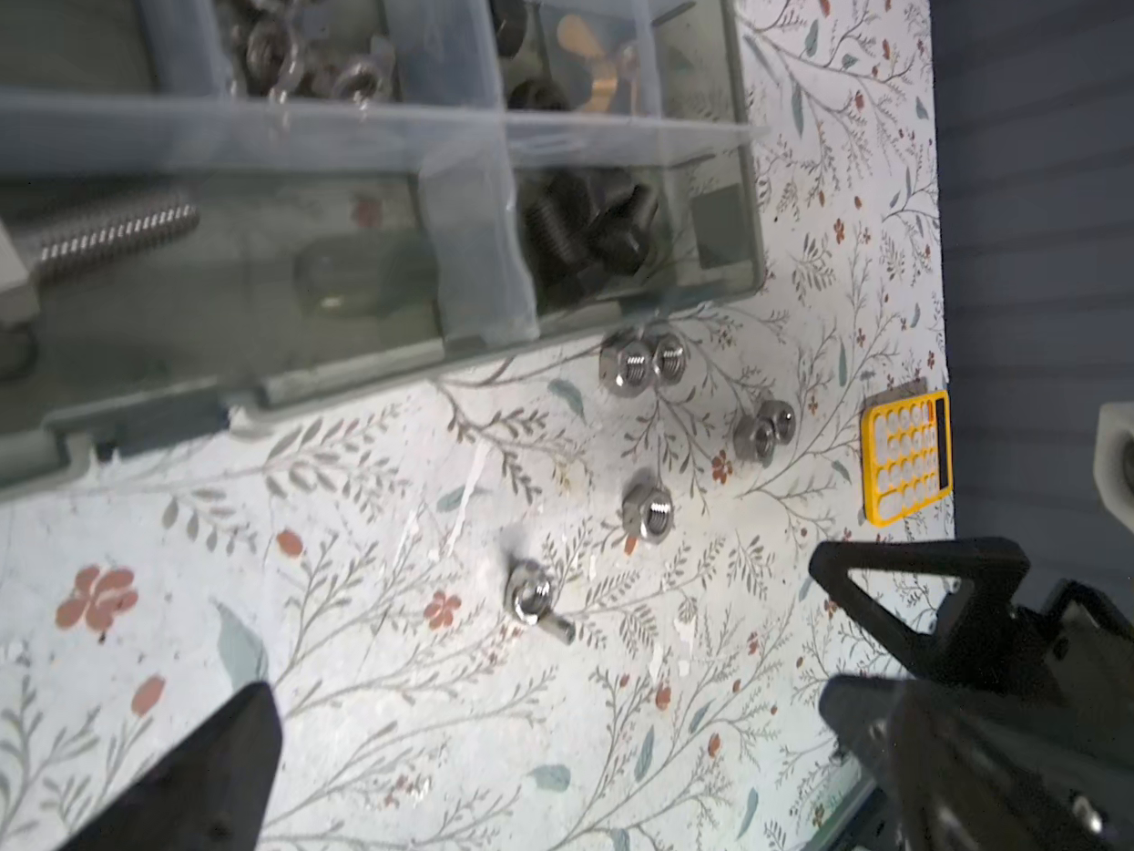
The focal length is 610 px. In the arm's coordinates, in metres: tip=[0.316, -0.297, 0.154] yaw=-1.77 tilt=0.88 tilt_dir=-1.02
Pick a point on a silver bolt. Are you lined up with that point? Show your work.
Silver bolt: pixel (13, 258)
Where the gripper would land if it went straight down: (293, 569)
Error right in the image: about -0.069 m
Error up in the image: about 0.076 m
Image right, in the arm's axes = (cos(yaw), sin(yaw)) = (cos(-1.77), sin(-1.77)) = (-0.198, -0.980)
Image up, in the arm's axes = (-sin(yaw), cos(yaw)) = (0.980, -0.198)
Move = error right * image right + error up * image up = -0.069 * (-0.198, -0.980) + 0.076 * (0.980, -0.198) = (0.088, 0.053) m
Target = tip + move = (0.316, -0.297) + (0.088, 0.053) = (0.404, -0.244) m
Distance to move = sqrt(0.088^2 + 0.053^2) = 0.103 m
Lined up (within 0.02 m)? 0.103 >= 0.02, so no
